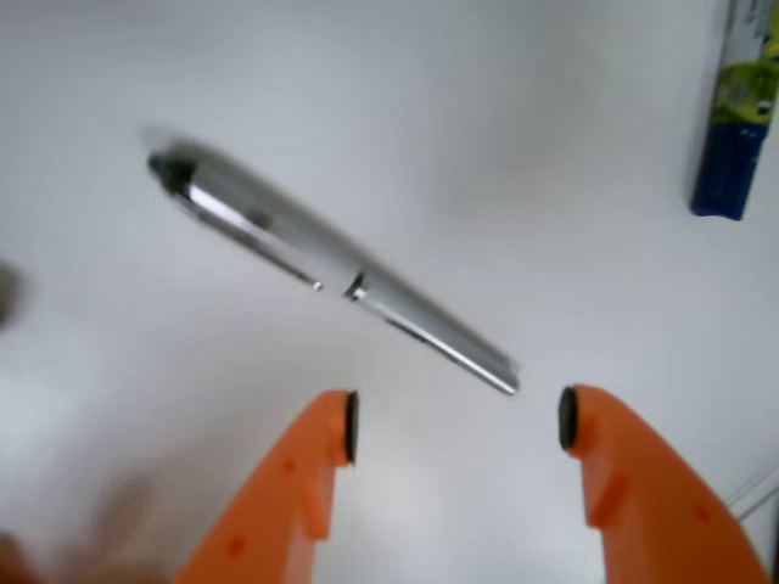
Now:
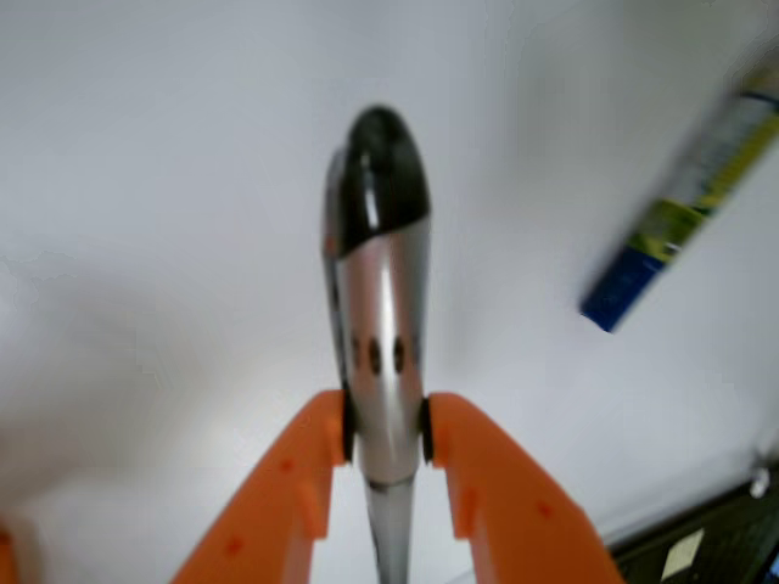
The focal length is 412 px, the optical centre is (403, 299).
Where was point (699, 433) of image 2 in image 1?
out of view
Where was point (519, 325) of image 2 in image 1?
[636, 245]
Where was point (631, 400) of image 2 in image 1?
[774, 295]
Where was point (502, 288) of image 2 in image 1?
[607, 211]
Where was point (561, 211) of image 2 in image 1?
[638, 108]
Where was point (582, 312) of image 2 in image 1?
[694, 211]
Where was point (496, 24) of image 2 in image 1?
out of view
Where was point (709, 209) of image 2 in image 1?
[776, 57]
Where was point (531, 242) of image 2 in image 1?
[620, 151]
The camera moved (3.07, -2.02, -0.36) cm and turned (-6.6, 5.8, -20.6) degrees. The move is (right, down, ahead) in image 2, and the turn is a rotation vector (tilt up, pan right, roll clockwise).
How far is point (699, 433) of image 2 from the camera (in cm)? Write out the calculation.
Same point in image 1: out of view, so can't triangulate
Estimated depth: about 26.0 cm
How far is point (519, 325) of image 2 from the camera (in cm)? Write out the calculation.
Same point in image 1: (636, 245)
Lens distortion: small
With the camera's turn undone = (636, 245) rotated by (6.6, -5.8, 20.6) degrees = (598, 276)
Disparity in x = 598 - 519 = 79 px
Pixels from centre = 598 - 403 = 195 px
Depth = (focal length * move right - pixels from centre * move ahead) / disparity = (412 * 3.07 - 195 * (-0.36)) / 79 = (1264.84 - (-70.2)) / 79 = 1335.04 / 79 = 16.9 cm
